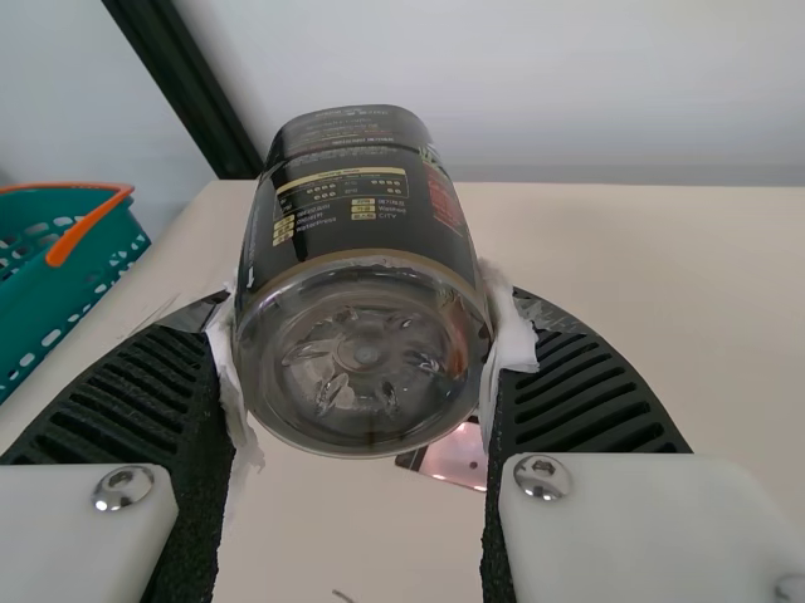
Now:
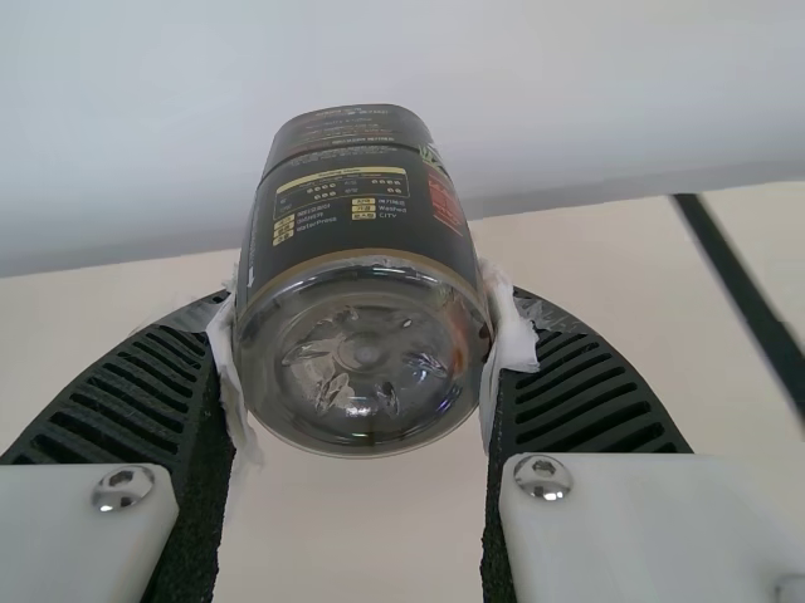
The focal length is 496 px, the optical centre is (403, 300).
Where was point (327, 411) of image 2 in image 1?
moved
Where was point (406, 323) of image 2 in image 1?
moved
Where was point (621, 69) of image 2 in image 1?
out of view
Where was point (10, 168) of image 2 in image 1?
[424, 90]
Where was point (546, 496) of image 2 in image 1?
on the gripper
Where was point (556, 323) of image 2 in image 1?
on the gripper
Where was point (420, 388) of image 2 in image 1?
moved
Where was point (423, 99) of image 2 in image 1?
out of view
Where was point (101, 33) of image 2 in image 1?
out of view
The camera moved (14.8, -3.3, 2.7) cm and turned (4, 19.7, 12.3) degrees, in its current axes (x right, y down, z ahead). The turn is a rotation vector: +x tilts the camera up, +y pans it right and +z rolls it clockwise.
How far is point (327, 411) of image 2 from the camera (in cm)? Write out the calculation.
In image 1: it moved, so can't triangulate
Depth ≈ 10.7 cm
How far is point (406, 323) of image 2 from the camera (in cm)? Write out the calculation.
In image 1: it moved, so can't triangulate
Depth ≈ 9.9 cm
